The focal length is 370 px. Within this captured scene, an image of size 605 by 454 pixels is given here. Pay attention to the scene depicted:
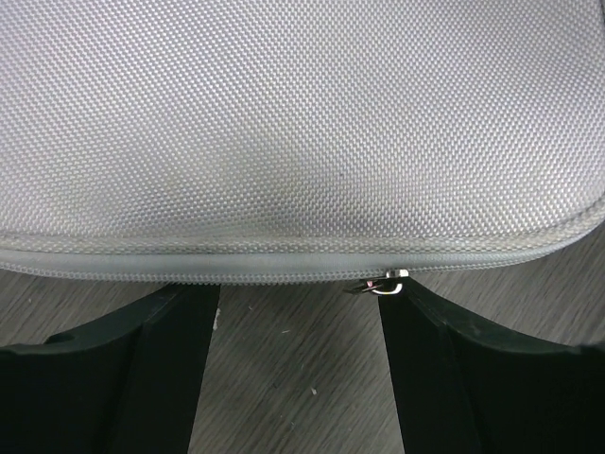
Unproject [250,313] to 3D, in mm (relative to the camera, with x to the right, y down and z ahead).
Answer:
(-27, 44, 191)

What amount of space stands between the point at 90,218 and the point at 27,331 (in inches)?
5.04

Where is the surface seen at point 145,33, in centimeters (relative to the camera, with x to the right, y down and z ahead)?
(-5.0, -6.1, 11.5)

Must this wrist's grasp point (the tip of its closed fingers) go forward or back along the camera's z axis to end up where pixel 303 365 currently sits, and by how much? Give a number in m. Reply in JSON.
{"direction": "forward", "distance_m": 0.039}

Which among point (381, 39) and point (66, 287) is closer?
point (381, 39)

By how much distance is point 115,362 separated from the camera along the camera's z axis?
6.7cm

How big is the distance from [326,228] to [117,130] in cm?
6.9

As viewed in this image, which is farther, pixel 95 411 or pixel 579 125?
pixel 579 125

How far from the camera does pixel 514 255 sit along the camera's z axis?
109mm

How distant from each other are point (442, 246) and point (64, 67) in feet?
0.41

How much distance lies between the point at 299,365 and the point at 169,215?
0.12m

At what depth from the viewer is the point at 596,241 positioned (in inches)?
7.84

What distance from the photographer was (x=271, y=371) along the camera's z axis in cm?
18.8

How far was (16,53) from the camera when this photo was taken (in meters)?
0.11

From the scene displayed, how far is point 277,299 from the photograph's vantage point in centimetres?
19.3

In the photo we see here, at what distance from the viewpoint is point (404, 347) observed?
11.0 cm

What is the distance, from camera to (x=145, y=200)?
0.11 meters

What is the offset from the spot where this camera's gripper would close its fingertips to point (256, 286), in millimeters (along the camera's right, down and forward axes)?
(-22, 13, 46)

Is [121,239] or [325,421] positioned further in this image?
[325,421]

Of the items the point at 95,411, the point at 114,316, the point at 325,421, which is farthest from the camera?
the point at 325,421

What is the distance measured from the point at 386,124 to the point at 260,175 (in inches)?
1.58

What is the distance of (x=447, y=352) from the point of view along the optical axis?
0.258ft

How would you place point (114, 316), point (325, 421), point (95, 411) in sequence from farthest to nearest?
point (325, 421), point (114, 316), point (95, 411)

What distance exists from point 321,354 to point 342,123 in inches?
4.89

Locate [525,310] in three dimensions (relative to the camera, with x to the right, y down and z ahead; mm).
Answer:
(118, 43, 194)

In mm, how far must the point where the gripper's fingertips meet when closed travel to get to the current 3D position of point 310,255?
46

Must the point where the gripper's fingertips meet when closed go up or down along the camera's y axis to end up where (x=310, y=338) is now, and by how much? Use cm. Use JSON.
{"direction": "down", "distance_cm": 3.9}
